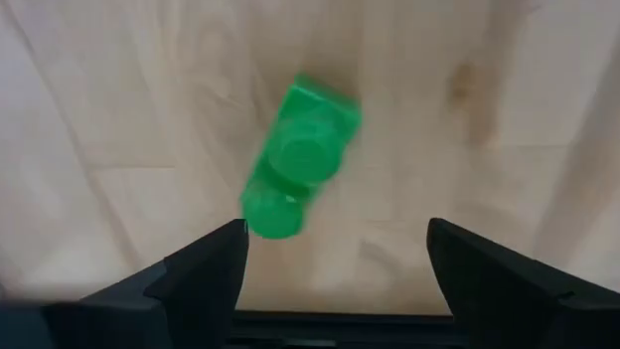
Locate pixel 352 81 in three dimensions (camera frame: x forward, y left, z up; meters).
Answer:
(0.133, -0.017, 0.039)

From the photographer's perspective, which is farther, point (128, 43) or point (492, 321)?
point (128, 43)

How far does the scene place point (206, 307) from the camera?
2.96 inches

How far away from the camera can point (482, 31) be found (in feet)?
0.392

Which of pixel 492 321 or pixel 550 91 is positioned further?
pixel 550 91

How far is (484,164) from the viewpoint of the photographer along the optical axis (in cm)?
14.9

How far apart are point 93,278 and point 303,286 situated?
143mm

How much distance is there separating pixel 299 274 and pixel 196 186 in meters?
0.083

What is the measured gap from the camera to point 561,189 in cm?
15.2

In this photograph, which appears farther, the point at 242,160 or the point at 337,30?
the point at 242,160

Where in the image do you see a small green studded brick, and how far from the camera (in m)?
(298,157), 0.118 m

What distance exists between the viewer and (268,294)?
0.212 meters

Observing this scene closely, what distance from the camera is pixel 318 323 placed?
8.42 inches

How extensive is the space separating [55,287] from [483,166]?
284 mm

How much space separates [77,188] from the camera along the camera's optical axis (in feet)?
0.576

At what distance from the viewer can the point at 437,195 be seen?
160mm

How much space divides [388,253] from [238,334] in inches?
4.33

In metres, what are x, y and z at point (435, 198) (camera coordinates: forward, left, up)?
(0.161, -0.063, -0.012)
